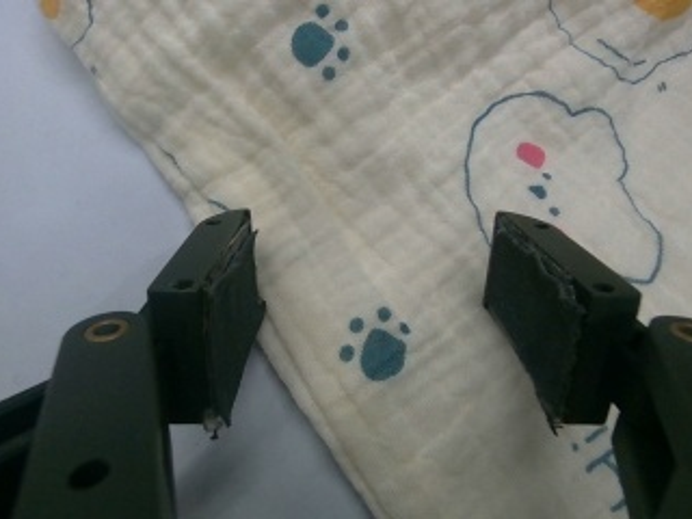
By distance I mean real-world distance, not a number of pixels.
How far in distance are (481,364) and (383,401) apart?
2.2cm

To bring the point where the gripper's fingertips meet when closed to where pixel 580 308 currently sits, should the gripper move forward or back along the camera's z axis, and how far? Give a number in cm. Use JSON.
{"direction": "back", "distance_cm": 4.1}

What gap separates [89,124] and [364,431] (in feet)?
0.365

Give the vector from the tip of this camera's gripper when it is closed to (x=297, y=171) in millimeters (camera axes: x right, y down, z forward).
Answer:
(-20, -23, 0)

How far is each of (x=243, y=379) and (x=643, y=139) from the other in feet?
0.408

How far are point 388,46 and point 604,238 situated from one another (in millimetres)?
72

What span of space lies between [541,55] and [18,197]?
5.76 inches

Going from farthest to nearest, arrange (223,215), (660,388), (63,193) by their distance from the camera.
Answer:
(63,193) > (223,215) > (660,388)

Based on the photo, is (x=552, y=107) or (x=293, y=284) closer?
(x=293, y=284)

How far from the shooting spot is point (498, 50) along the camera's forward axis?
13.0 centimetres

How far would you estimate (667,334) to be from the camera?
6.7cm

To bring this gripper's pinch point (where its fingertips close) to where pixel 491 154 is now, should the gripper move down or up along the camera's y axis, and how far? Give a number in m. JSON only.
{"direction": "up", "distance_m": 0.027}

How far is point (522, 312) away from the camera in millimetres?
85

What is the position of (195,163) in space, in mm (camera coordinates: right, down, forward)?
(-39, -25, 121)

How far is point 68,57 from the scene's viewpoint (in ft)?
0.467

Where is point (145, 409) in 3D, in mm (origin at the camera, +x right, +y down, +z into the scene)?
(-24, 18, 56)

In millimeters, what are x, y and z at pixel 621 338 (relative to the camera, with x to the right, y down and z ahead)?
(41, 12, 70)

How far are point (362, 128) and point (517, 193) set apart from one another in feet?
0.138

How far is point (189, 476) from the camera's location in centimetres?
9.4

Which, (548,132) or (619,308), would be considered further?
(548,132)

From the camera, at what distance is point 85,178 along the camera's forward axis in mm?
123

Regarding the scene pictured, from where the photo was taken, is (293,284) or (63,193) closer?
(293,284)

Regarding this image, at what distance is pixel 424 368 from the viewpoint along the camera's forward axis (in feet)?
0.335

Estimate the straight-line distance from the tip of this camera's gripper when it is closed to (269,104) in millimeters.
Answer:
53

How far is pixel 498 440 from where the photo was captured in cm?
9.1

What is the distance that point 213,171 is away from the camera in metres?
0.115

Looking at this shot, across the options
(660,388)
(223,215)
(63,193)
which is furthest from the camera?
(63,193)
